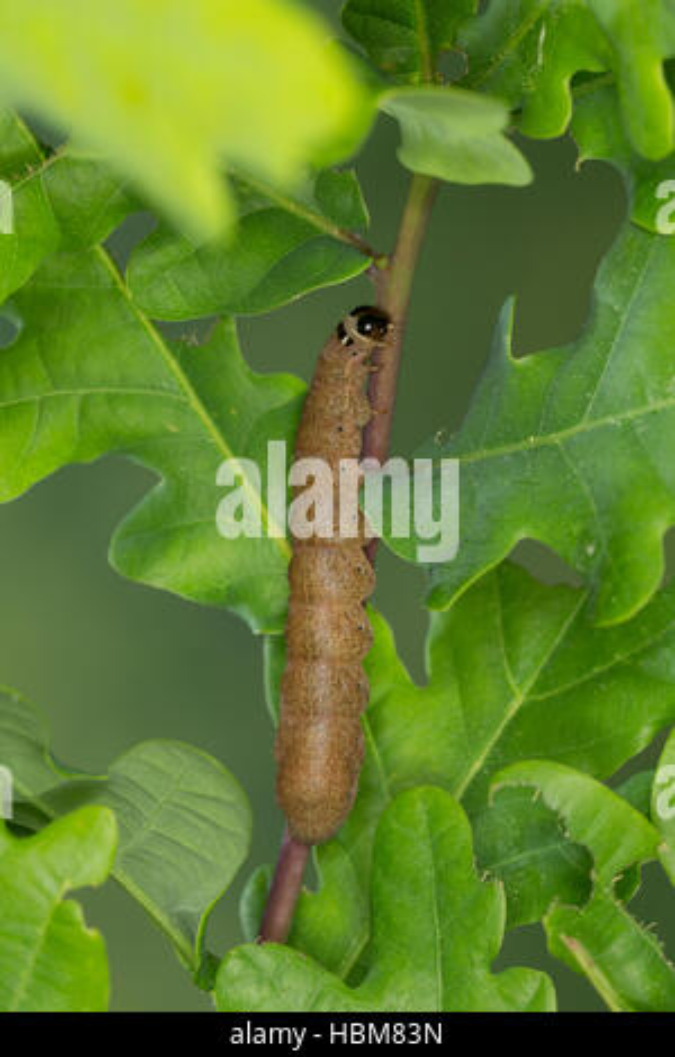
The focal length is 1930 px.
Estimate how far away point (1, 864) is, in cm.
12.9
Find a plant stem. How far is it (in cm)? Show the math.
Pixel: (374, 446)
Opposite edges: (273, 938), (421, 176)
Apparent span = √((421 − 273)² + (938 − 176)²) = 776 px
True span ≈ 5.9 cm
Distance from the camera = focal length × true span ÷ apparent span = 1930 × 5.9 ÷ 776 = 14.7 cm
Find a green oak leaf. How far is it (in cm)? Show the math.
Pixel: (401, 936)
Opposite edges: (221, 1008), (500, 891)
Apparent span = √((500 − 221)² + (1008 − 891)²) = 303 px
True span ≈ 2.1 cm
Distance from the camera = focal length × true span ÷ apparent span = 1930 × 2.1 ÷ 303 = 13.4 cm
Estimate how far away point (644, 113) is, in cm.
11.9
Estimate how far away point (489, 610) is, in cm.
15.1
